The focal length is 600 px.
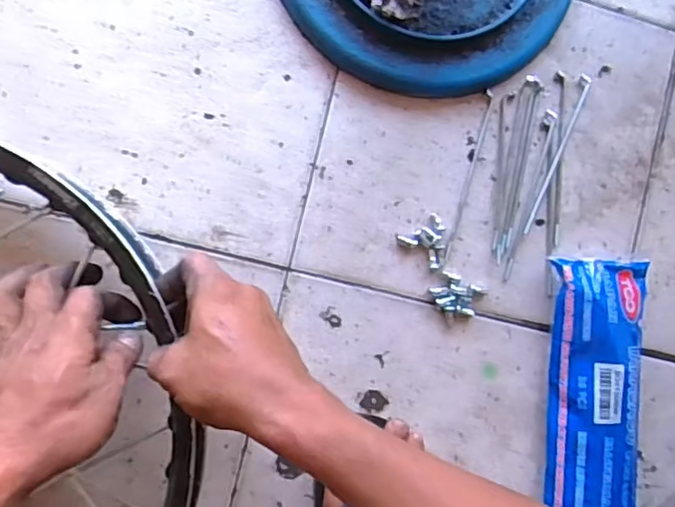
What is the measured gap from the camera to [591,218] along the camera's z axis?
0.527 metres

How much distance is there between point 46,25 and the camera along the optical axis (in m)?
0.485

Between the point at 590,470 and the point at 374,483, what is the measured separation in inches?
10.73

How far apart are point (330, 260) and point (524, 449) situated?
0.237 m

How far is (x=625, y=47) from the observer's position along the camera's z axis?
1.740ft

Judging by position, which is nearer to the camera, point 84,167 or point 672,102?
point 84,167

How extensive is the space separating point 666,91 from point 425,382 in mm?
347

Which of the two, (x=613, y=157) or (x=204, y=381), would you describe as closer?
(x=204, y=381)

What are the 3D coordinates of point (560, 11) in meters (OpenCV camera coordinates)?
(0.196, -0.212, 0.516)

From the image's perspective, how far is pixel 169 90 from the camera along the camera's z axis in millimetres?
493

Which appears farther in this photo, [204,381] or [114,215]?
[114,215]

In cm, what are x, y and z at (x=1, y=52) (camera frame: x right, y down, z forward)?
(-26.4, -15.8, 48.1)

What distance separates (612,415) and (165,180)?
421 millimetres

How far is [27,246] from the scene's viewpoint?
48.0 centimetres

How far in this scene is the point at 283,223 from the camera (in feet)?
1.640

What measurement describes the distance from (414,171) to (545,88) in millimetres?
142

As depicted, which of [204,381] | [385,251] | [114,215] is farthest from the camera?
[385,251]

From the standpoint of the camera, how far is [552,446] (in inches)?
19.82

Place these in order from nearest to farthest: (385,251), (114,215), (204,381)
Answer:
1. (204,381)
2. (114,215)
3. (385,251)

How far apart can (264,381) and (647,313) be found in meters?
0.375

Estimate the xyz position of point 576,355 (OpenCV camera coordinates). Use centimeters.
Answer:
(20.2, 8.6, 49.5)

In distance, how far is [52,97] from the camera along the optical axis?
48.4cm

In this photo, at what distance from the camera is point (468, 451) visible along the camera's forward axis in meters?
0.509
